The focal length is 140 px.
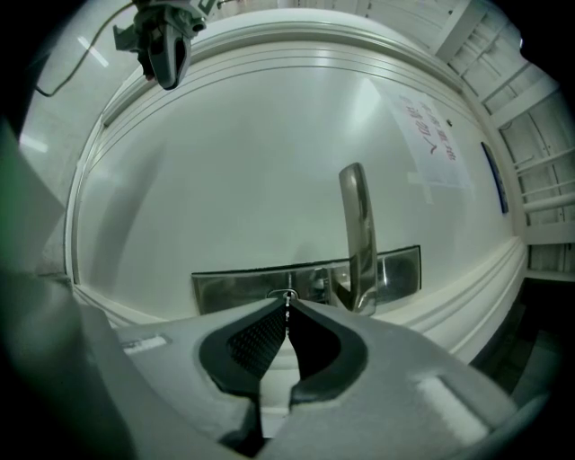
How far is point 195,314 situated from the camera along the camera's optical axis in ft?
0.521

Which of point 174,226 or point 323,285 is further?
point 174,226

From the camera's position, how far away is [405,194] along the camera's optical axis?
16.5 cm

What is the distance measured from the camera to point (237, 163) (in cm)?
17.9

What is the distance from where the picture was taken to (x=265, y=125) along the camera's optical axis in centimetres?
18.4

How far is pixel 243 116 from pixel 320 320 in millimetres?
290

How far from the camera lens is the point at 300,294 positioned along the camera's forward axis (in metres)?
0.152

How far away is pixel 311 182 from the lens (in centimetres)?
17.2

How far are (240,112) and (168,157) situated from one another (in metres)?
0.156

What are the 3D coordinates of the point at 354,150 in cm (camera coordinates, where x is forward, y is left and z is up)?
(17.4, -10.0, 11.7)

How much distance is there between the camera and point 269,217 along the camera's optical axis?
6.70 inches

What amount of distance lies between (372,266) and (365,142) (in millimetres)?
193

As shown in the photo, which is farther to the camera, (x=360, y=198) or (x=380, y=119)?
(x=380, y=119)

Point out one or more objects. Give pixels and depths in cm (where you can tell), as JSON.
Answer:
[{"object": "thin key", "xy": [287, 300]}, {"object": "lock plate", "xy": [243, 286], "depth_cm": 15.6}, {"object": "handle", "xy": [358, 224], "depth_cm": 10.0}]

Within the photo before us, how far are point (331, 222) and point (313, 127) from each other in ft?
0.497

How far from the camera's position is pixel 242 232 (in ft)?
0.558

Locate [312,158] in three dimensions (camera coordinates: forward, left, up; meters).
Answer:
(0.175, -0.034, 0.098)

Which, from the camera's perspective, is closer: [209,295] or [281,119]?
[209,295]
